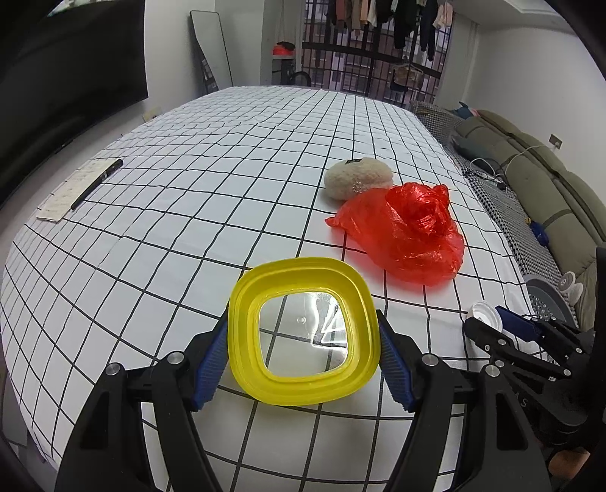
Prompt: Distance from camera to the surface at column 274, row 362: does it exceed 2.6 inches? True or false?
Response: True.

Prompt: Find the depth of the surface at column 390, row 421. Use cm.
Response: Approximately 11.4 centimeters.

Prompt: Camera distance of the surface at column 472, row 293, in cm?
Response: Approximately 18.6 centimeters.

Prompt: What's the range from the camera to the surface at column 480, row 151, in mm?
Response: Approximately 1297 millimeters.

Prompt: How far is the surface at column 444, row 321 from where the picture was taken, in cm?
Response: 16.5 centimeters or so.

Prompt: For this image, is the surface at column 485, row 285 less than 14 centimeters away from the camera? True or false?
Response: False.

